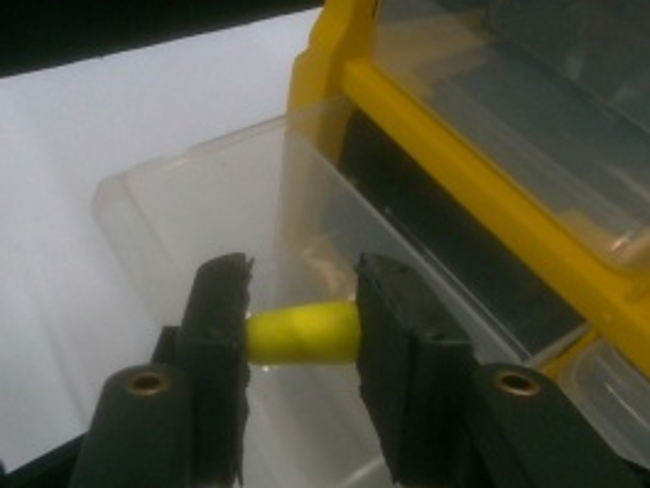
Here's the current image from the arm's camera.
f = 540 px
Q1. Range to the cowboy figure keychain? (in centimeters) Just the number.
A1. Not in frame

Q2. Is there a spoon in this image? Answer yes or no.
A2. No

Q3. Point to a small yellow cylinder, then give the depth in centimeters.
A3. (300, 332), 8.9 cm

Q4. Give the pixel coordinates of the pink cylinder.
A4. No pink cylinder in this image

